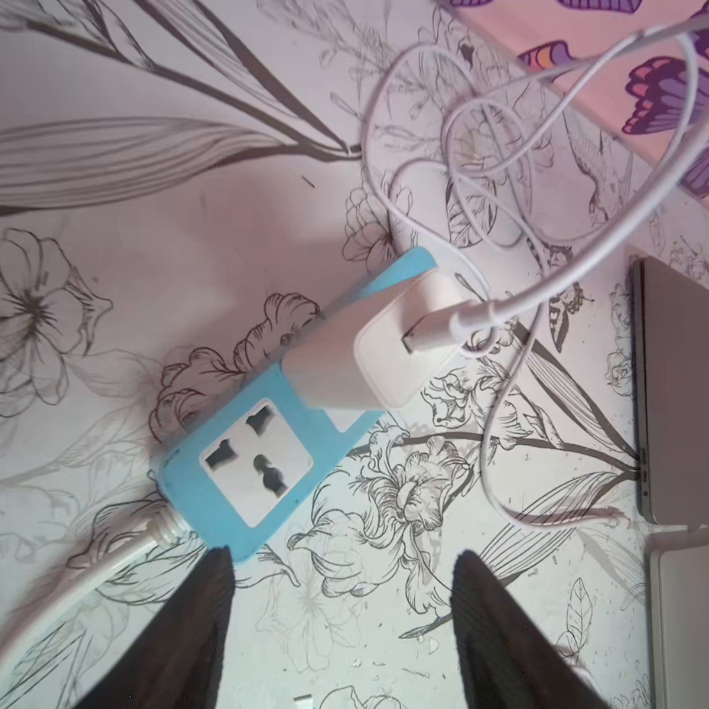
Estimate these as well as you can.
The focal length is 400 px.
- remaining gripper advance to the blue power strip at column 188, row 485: 4 centimetres
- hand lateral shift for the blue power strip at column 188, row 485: 6 centimetres left
